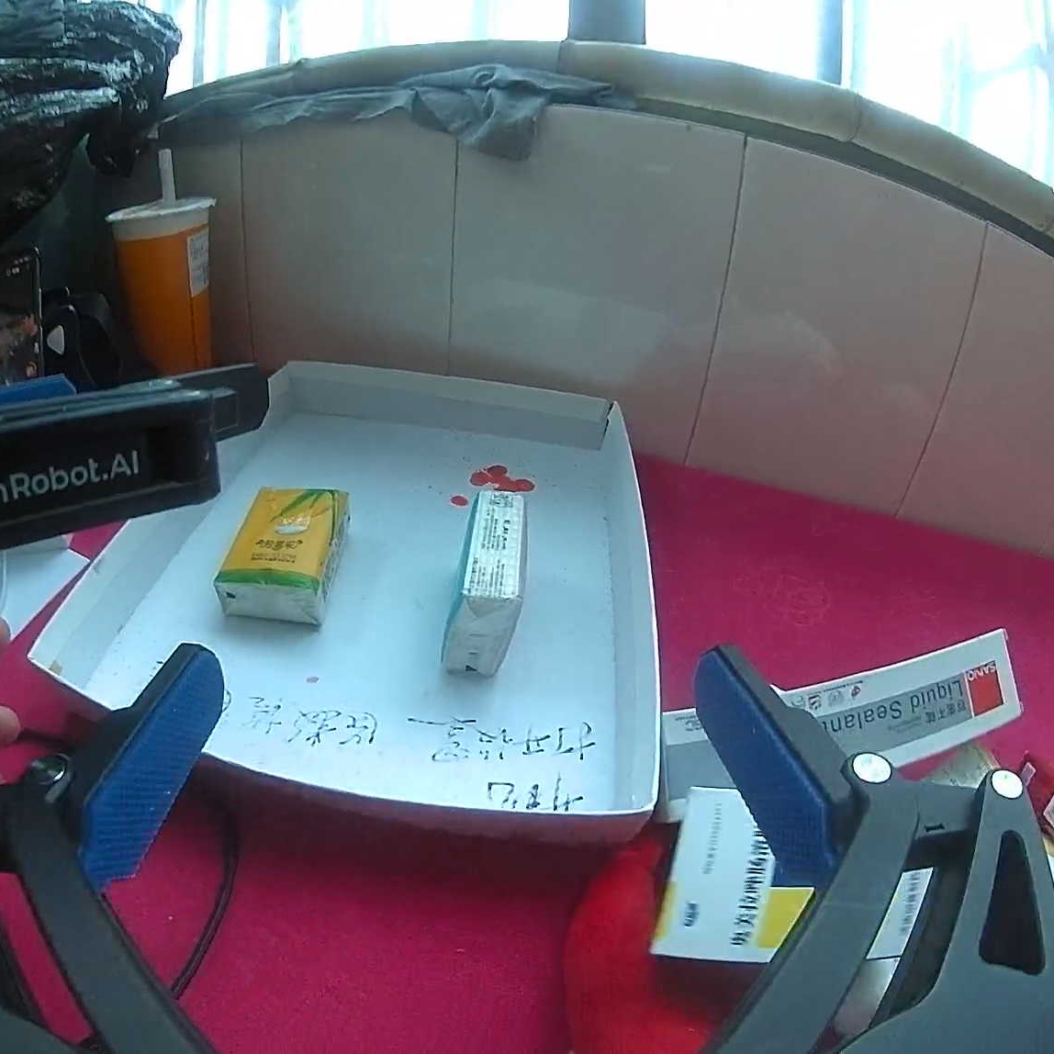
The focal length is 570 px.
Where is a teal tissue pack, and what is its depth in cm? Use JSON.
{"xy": [488, 580], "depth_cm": 22.3}
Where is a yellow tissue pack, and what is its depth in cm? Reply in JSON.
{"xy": [285, 553], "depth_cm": 25.9}
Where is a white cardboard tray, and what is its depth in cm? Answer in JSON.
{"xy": [624, 558], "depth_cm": 28.9}
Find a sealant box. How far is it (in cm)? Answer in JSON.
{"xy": [904, 697], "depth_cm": 16.0}
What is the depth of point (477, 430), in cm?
42.3
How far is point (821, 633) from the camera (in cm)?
26.5
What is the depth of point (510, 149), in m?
0.321
